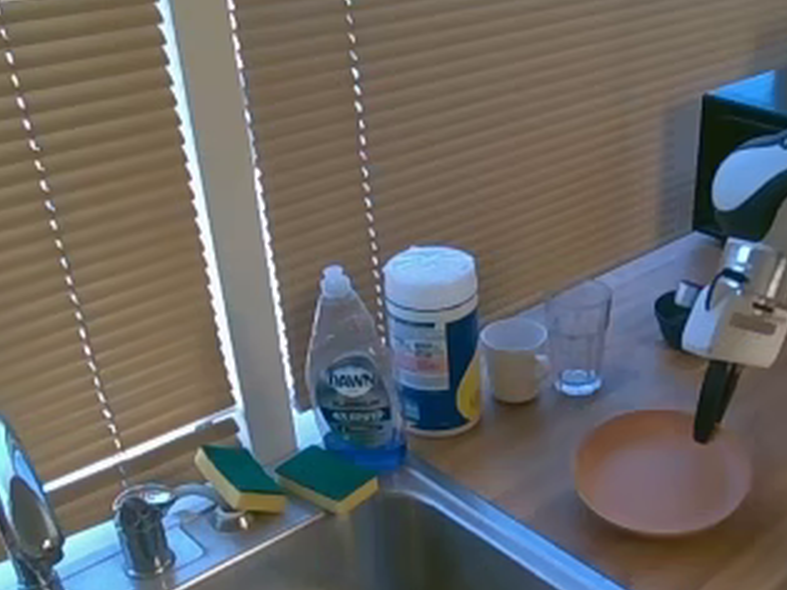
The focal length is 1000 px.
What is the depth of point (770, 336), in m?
1.163
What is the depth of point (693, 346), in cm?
104.8
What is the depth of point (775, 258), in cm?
107.2
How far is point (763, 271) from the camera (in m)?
1.073
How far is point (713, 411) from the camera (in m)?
1.124
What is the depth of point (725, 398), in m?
1.134
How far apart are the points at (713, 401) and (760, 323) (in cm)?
10.5
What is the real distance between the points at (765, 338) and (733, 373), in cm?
6.4
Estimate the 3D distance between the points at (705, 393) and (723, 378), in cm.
2.8
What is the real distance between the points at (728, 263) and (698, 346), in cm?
11.1
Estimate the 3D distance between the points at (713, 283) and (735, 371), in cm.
13.9
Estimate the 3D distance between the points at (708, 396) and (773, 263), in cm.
16.4
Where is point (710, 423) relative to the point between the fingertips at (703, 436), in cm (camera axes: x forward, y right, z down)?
-1.6, 0.5, -1.5
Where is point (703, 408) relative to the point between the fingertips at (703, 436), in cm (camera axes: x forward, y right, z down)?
-1.2, -0.2, -3.2
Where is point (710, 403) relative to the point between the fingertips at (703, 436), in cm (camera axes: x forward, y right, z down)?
-1.9, 0.5, -3.8
